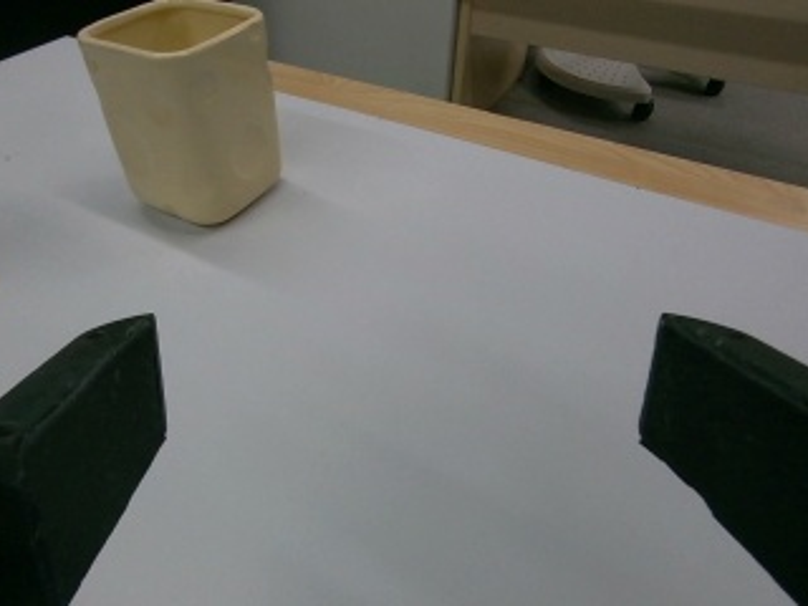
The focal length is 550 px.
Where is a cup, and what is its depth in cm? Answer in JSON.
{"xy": [213, 109], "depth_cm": 29.0}
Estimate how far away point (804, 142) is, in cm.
151.1
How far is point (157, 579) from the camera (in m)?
0.194
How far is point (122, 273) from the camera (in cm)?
31.4
